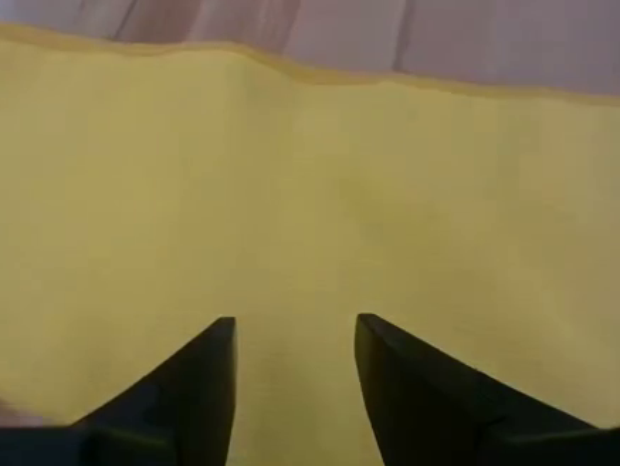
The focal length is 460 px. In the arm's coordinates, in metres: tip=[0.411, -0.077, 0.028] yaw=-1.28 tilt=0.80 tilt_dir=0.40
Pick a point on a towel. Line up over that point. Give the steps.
Towel: pixel (102, 193)
Where the gripper would land: (297, 365)
Error right in the picture ≈ -0.069 m
Error up in the picture ≈ 0.065 m
Picture right, in the arm's axes = (cos(yaw), sin(yaw)) = (cos(-1.28), sin(-1.28)) = (0.287, -0.958)
Picture up, in the arm's axes = (-sin(yaw), cos(yaw)) = (0.958, 0.287)
Move = error right × picture right + error up × picture up = -0.069 × (0.287, -0.958) + 0.065 × (0.958, 0.287) = (0.042, 0.085) m
New position = tip + move = (0.411, -0.077) + (0.042, 0.085) = (0.453, 0.008) m
Length of the move = √(0.042² + 0.085²) = 0.095 m
Lined up already (within 0.02 m)? 0.095 ≥ 0.02, so no
